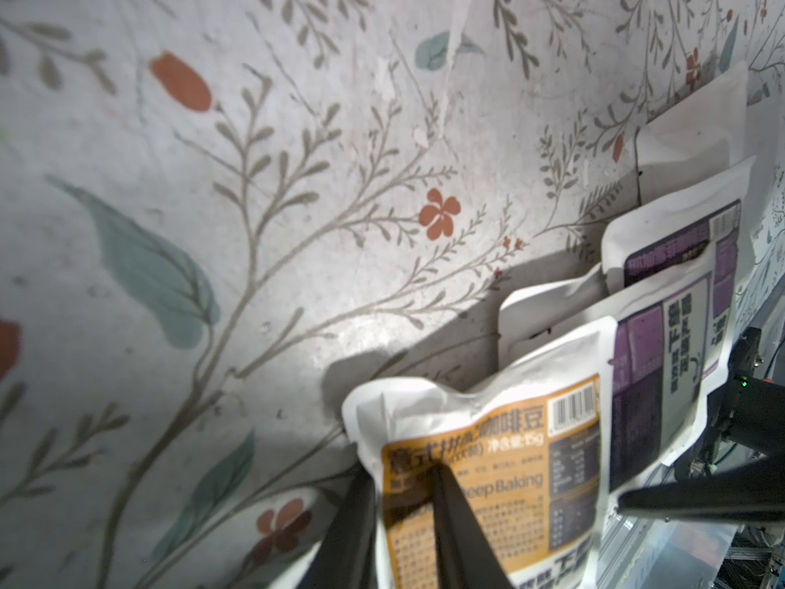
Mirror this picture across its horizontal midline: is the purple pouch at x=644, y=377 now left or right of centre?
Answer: right
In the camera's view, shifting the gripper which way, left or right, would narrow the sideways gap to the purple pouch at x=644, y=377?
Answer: right
